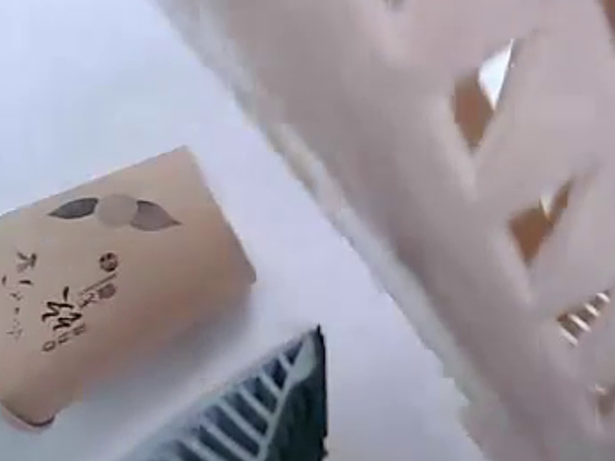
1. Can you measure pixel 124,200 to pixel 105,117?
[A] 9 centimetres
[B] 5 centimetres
A
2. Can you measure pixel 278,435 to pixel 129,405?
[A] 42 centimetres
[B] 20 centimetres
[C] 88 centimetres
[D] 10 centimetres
B
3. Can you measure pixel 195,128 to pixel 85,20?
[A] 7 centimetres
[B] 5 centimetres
A
